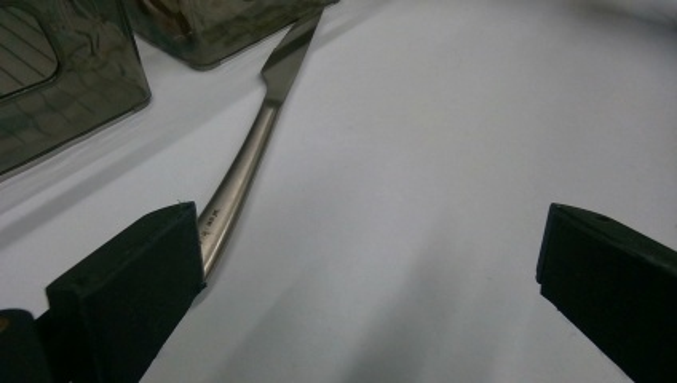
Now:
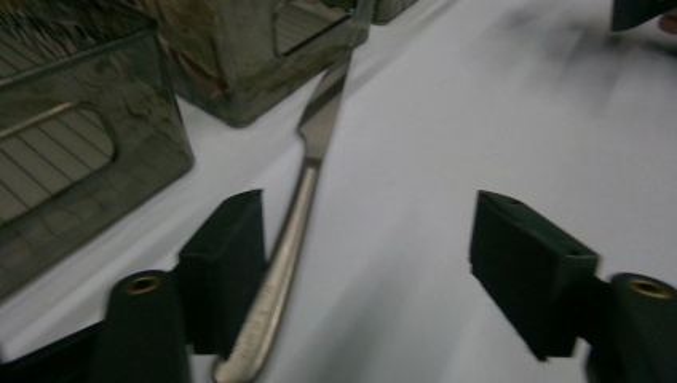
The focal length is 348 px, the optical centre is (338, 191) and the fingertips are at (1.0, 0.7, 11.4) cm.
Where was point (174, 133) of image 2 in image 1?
[130, 65]
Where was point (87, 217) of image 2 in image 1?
[29, 140]
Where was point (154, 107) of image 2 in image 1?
[105, 32]
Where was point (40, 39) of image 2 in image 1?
out of view
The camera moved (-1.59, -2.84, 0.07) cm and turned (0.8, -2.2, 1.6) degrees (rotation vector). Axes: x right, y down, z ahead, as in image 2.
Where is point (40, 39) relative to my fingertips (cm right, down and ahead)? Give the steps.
Same point in image 1: out of view, so can't triangulate
Depth ≈ 21.6 cm
Right of the camera ≈ -18.7 cm
Down from the camera ≈ -9.6 cm
From the fingertips = (right, down, depth) − fingertips = (-18.7, -9.6, 21.6) − (1.0, 0.7, 11.4) = (-19.7, -10.3, 10.2) cm
Between the fingers? no
